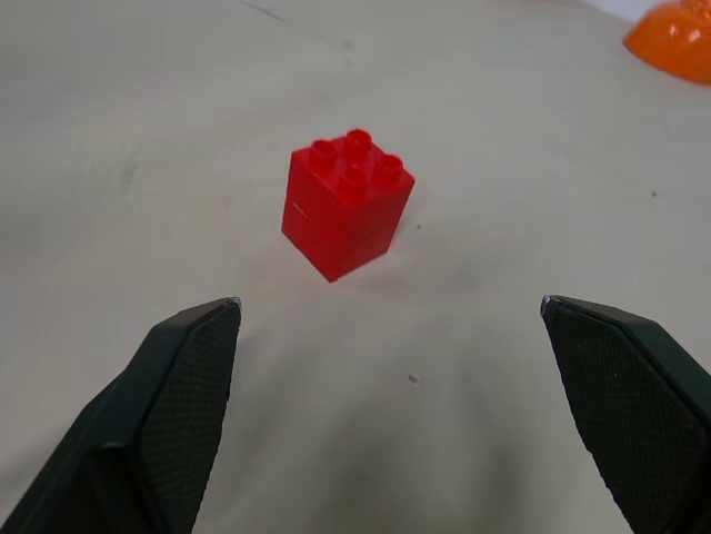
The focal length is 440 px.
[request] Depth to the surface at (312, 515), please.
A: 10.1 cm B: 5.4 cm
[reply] A
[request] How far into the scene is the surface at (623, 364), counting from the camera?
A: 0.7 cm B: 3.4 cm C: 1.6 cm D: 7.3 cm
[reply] D
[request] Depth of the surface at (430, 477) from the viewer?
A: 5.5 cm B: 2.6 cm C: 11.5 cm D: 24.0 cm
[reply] C
